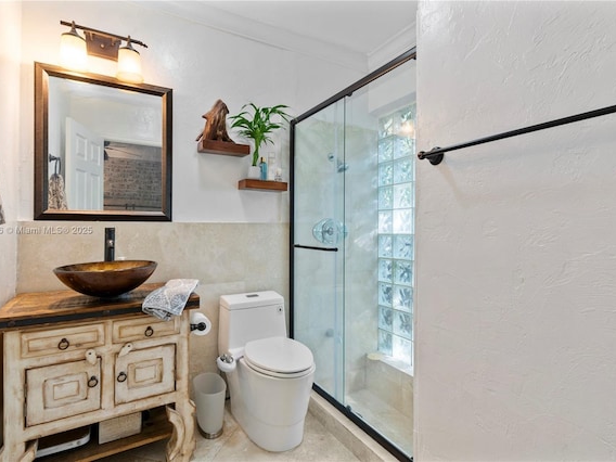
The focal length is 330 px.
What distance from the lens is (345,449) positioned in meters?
1.72

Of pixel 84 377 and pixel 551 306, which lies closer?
pixel 551 306

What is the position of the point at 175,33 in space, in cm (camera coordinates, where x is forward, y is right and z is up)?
(198, -81, 121)

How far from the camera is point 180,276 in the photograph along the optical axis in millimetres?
1979

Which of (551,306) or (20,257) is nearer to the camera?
(551,306)

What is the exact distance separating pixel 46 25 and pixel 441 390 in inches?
96.8

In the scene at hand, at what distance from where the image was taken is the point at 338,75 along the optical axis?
259 cm

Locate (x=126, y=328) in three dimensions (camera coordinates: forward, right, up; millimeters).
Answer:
(1408, -790, -421)

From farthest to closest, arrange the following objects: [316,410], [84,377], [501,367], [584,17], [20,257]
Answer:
[316,410], [20,257], [84,377], [501,367], [584,17]

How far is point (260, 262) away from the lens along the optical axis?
225 cm

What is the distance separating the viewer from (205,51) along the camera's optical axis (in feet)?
6.82

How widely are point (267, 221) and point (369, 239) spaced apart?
71 cm

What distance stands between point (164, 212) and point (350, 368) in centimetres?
150

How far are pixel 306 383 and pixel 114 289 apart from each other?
39.2 inches

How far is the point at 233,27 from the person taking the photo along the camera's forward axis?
7.06 ft

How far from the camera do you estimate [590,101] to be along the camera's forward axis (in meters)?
0.71

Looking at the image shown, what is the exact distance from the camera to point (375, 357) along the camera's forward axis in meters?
2.16

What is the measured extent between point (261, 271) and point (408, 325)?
1.02 m

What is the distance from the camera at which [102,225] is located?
178 cm

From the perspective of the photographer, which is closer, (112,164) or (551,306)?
(551,306)

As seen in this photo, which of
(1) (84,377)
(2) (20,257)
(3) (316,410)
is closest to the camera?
(1) (84,377)

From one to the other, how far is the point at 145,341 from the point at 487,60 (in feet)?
5.39

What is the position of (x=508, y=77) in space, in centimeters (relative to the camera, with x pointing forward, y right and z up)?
(87, 52, 40)
